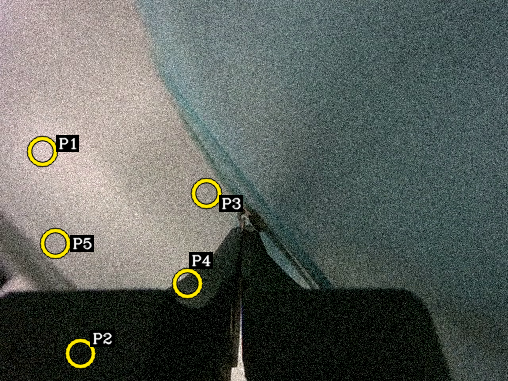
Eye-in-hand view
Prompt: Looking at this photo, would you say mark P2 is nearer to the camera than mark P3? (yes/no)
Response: yes

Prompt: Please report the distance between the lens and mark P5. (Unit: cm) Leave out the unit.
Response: 26.6

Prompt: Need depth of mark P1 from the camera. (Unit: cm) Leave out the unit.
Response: 27.6

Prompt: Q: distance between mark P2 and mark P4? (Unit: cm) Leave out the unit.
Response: 5.4

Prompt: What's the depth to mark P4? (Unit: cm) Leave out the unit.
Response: 8.3

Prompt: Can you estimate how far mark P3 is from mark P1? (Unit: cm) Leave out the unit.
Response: 15.4

